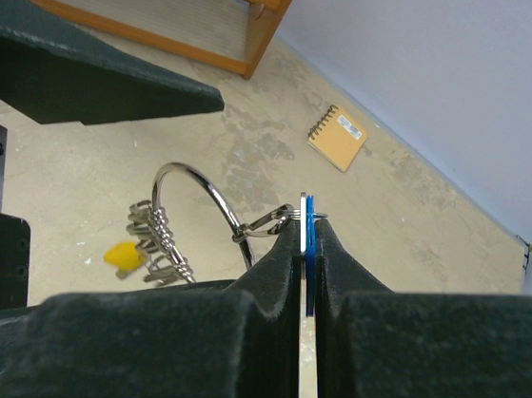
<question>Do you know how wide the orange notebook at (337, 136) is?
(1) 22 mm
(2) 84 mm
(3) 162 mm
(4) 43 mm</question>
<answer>(2)</answer>
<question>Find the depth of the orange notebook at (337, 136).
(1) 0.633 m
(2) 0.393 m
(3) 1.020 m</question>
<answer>(1)</answer>
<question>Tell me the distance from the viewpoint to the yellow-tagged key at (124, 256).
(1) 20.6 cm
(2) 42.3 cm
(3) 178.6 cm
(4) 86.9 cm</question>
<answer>(2)</answer>
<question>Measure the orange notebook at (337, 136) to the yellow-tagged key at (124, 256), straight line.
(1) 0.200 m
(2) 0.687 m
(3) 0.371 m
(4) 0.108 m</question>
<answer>(3)</answer>
